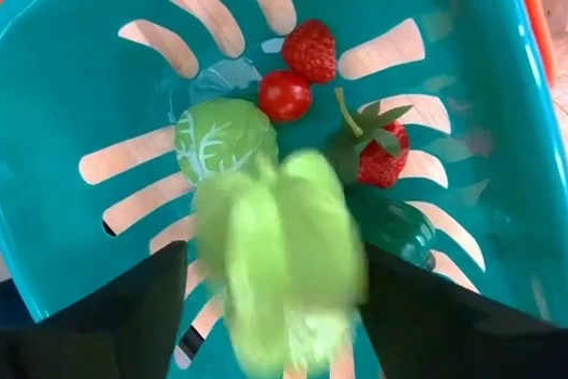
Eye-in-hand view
Which way the lime-green cabbage ball at (223, 142) moves to reach the dark green pepper at (403, 234), left or right in the image: right.
The small red tomato at (286, 95) is offset from the lime-green cabbage ball at (223, 142), in the camera's directions, by 2.8 cm to the right, 2.2 cm up and 0.6 cm forward.
Toward the dark green pepper at (403, 234), the lime-green cabbage ball at (223, 142) must move in the image in this vertical direction: down.
